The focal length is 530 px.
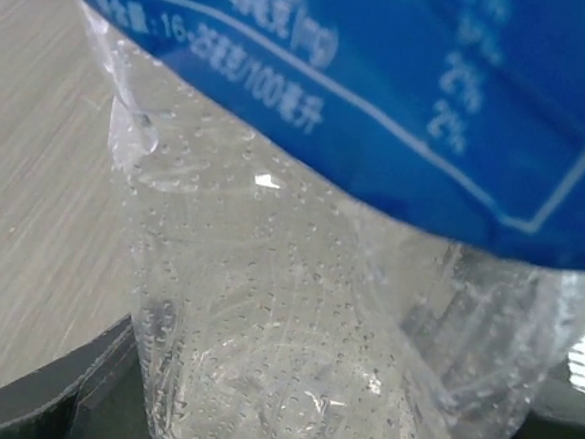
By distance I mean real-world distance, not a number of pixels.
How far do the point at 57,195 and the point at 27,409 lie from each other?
446 millimetres

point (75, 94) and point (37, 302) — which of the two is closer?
point (37, 302)

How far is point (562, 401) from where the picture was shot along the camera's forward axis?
0.257 feet

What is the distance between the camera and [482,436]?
0.083m

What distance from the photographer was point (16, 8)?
0.674m

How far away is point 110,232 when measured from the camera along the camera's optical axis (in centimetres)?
46.3

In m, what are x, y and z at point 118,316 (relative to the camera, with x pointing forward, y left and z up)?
(0.409, 0.134, -0.075)

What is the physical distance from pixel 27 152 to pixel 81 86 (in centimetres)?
11.4

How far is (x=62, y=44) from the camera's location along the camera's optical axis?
637mm

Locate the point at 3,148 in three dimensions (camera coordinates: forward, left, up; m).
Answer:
(0.514, 0.276, 0.067)

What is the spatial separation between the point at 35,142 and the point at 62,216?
0.103 m

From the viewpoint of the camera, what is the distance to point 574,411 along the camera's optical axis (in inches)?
2.90

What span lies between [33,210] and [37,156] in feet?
0.227

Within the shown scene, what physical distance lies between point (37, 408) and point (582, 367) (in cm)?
45.5

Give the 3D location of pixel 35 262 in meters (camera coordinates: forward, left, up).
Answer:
(0.434, 0.209, -0.035)

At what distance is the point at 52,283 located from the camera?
1.385 feet

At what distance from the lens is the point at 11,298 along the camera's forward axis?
409 millimetres

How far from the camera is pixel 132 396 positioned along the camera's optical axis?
0.106 m

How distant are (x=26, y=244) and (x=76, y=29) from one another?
0.334m
